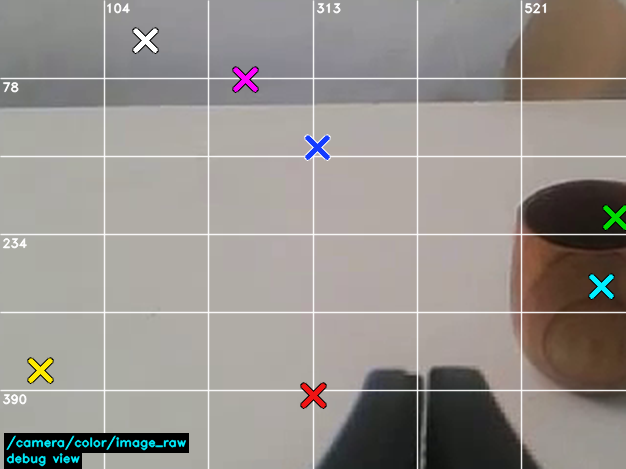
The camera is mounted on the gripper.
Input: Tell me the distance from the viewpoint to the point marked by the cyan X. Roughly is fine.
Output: 39 centimetres
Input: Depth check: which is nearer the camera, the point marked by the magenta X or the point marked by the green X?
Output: The point marked by the green X
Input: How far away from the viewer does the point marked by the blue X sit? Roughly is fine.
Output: 70 centimetres
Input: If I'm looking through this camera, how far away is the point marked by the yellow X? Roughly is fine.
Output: 50 centimetres
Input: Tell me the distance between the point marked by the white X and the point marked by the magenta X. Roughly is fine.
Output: 9 centimetres
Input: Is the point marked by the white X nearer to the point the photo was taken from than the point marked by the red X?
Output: No
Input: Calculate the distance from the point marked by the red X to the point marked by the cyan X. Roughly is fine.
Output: 14 centimetres
